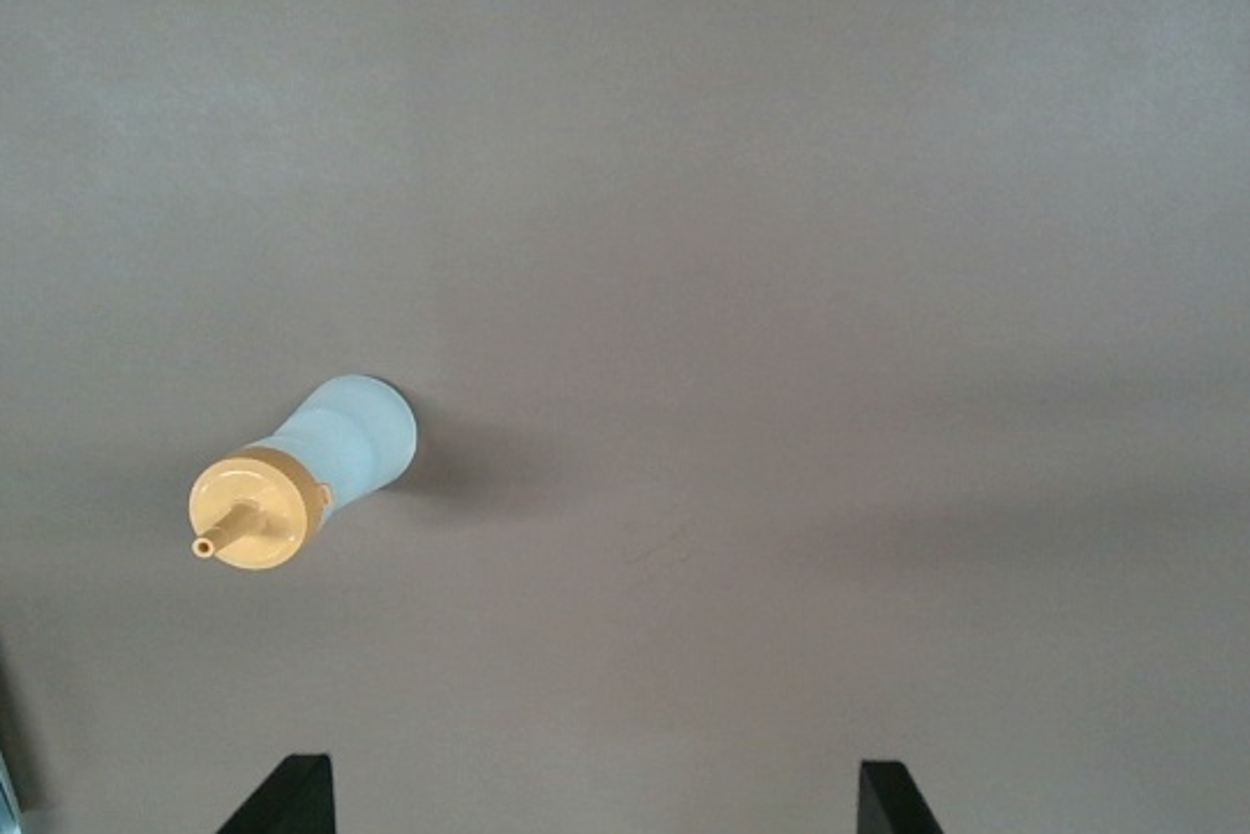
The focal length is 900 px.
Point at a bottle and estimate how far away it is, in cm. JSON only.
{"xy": [345, 444], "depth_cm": 45.0}
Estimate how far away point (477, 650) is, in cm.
58.0
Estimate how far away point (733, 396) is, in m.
0.53
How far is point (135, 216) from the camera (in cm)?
51.0
